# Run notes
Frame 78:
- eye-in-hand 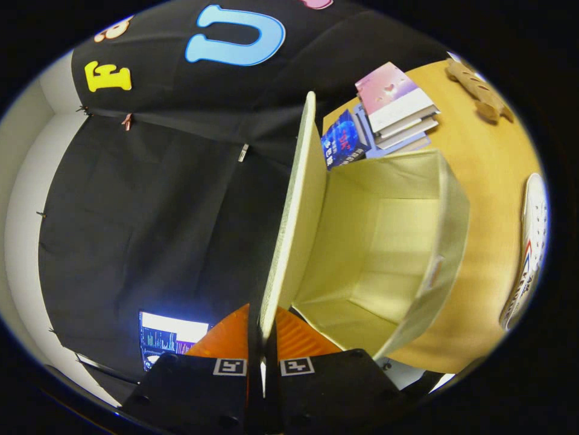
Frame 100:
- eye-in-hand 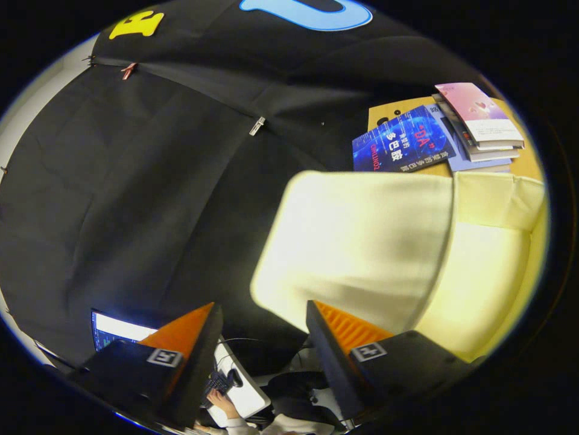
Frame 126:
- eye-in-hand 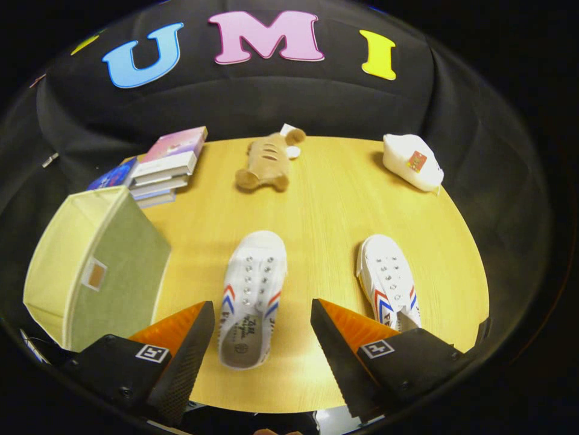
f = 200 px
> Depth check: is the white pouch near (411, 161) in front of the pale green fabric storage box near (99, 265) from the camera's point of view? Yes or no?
no
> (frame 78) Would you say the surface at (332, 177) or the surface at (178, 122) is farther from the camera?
the surface at (178, 122)
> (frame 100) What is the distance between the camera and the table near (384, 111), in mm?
535 millimeters
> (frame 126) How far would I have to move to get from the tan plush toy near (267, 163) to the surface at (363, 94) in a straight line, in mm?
531 millimeters
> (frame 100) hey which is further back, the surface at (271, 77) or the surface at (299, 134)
the surface at (299, 134)
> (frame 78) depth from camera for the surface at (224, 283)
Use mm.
856 millimeters
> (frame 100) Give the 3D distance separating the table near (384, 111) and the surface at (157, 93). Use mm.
855 millimeters
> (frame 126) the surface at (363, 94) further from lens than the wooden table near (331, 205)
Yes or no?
yes
